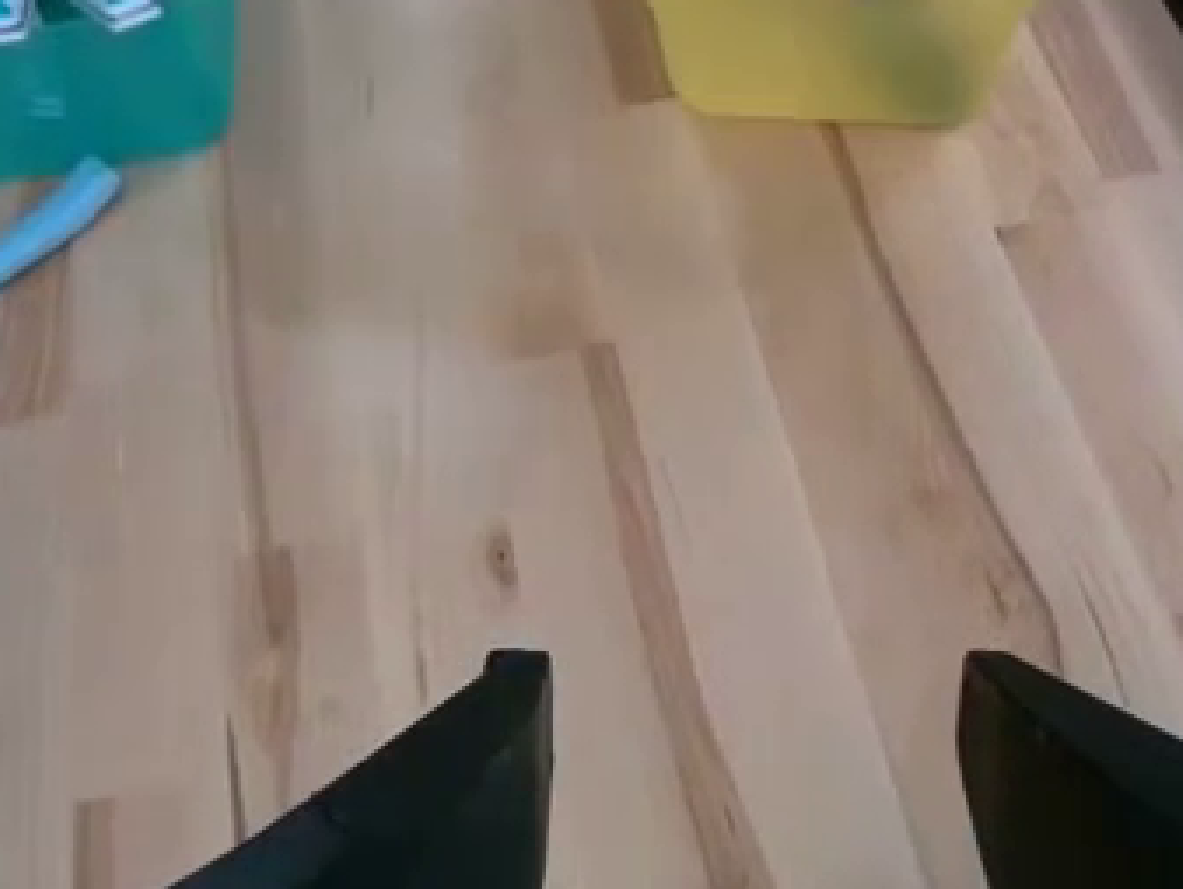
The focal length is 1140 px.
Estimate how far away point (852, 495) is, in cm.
34.0
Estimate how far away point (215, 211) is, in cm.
39.8
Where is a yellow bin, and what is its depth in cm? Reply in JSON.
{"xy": [803, 40], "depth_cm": 36.9}
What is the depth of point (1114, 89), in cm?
40.4
